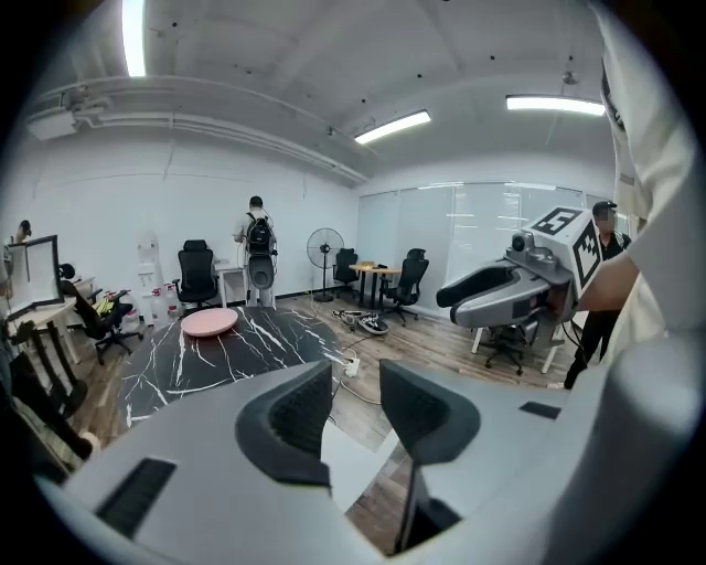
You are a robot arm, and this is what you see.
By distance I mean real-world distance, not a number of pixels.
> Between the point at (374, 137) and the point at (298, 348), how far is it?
2.82 m or so.
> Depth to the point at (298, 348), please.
Its depth is about 0.54 m.
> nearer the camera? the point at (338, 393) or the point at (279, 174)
Pretty sure it's the point at (338, 393).
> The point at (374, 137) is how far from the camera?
I'd say 2.00 m.
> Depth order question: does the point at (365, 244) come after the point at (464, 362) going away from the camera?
yes
